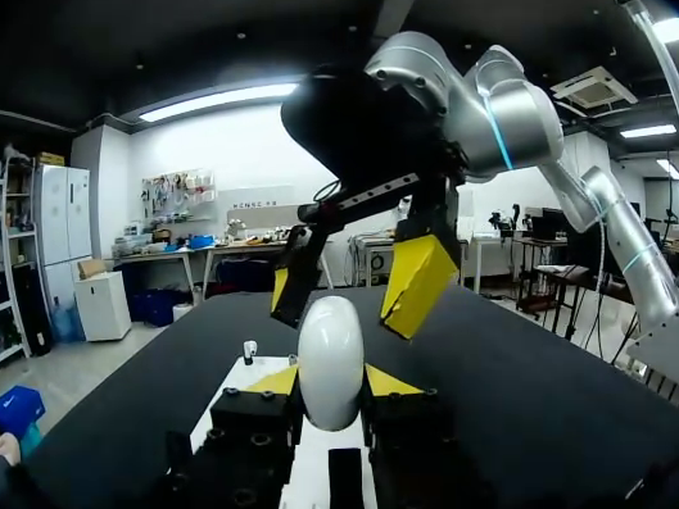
How far is the case at pixel column 330, row 355 from where the picture was taken? -> 0.09 m.
Does the surface at column 344, row 50 lie farther from the camera than the surface at column 204, row 227? -> No.
Hey, which is nearer the camera, the surface at column 245, row 335 or the surface at column 339, row 48? -> The surface at column 245, row 335.
